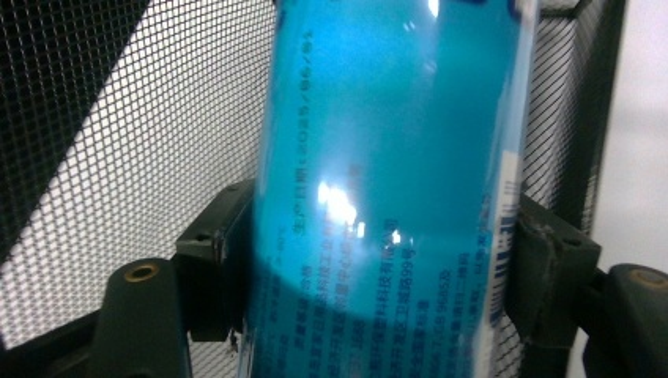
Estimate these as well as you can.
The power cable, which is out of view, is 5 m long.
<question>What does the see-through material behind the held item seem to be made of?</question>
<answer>It seems to be a woven mesh with a fine grid of holes.</answer>
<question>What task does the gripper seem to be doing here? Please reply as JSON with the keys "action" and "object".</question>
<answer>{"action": "gripping", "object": "blue cylindrical container"}</answer>
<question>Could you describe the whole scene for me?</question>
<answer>A shiny blue cylindrical container with printed text, some of it Chinese, is held between two black gripper jaws. Behind it are mesh panels with black edging, and a plain pale surface shows on the right.</answer>
<question>How far away from the viewer does the tube at (x=386, y=196) sit?</question>
<answer>0.061 m</answer>
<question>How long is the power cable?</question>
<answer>The power cable is 5 m long.</answer>
<question>What distance separates the tube at (x=386, y=196) from the spot at (x=256, y=320)?</question>
<answer>0.038 m</answer>
<question>The spot at (x=525, y=243) to the spot at (x=284, y=285), how far?</question>
<answer>0.054 m</answer>
<question>please estimate depth for the spot at (x=525, y=243)</question>
<answer>0.076 m</answer>
